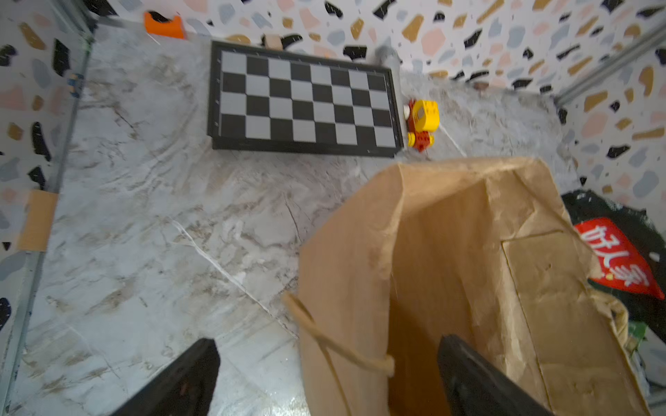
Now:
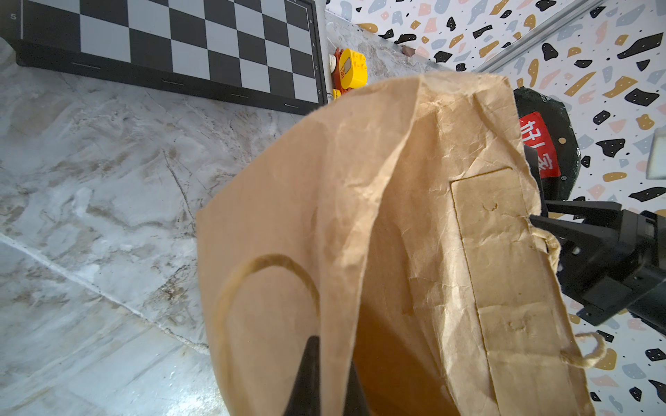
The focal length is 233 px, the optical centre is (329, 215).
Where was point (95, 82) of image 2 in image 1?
[248, 152]
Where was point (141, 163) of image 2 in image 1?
[271, 203]
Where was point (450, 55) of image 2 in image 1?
[530, 80]
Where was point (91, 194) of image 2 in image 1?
[243, 225]
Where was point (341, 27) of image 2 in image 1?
[413, 80]
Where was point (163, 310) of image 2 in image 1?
[281, 309]
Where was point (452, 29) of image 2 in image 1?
[529, 58]
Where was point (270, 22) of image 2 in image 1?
[356, 93]
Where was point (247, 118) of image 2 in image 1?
[338, 164]
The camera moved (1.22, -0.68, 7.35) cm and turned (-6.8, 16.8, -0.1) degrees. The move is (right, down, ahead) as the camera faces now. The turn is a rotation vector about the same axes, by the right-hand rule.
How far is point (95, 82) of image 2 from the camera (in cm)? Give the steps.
Same point in image 1: (248, 152)
Lens distortion: small, but non-square pixels can throw off triangulation
Depth by eye ≈ 26.8 cm
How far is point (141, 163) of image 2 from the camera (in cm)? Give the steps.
Same point in image 1: (271, 203)
Lens distortion: small
Corrected for the turn = (271, 203) rotated by (6.8, -16.8, 0.1) degrees = (189, 171)
Disparity in x = 189 − 141 = 48 px
Pixels from centre = 189 − 329 = -140 px
Depth = (focal length × move right − pixels from centre × move ahead) ÷ disparity = (233 × 1.22 − (-140) × 7.35) ÷ 48 = (284.26 − (-1029)) ÷ 48 = 1313.26 ÷ 48 = 27.4 cm
